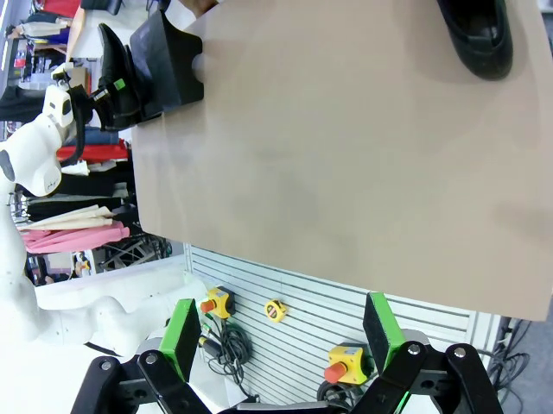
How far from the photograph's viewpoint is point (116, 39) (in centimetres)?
63.9

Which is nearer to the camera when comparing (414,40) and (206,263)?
(414,40)

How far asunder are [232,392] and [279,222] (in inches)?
36.51

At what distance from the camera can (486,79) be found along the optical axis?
285mm

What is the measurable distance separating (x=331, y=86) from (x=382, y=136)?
0.117 m

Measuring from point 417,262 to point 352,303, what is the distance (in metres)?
0.288

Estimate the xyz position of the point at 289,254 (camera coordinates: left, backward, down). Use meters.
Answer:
(-0.020, -0.573, 0.075)

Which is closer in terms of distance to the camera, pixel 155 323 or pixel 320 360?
pixel 320 360

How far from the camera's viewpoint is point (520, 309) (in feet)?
0.972

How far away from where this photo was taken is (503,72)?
0.825 feet

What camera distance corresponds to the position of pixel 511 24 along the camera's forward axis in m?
0.246

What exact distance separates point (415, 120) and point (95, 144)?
1852 mm

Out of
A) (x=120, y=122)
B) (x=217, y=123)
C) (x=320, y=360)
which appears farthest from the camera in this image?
(x=120, y=122)

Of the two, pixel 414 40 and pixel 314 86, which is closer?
pixel 414 40

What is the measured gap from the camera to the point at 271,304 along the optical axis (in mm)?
815

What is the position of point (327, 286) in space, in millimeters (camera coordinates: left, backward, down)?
(-112, -701, 168)

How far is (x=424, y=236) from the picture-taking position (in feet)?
1.270

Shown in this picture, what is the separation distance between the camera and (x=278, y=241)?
58.8 centimetres

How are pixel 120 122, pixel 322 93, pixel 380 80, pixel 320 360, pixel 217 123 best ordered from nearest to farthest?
pixel 380 80 → pixel 322 93 → pixel 217 123 → pixel 320 360 → pixel 120 122

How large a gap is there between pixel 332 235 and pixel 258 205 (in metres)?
0.178

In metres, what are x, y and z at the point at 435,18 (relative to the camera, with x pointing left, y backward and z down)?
(-0.204, -0.315, -0.254)

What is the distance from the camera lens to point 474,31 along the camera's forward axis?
211mm

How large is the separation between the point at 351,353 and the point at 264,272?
33.4 centimetres
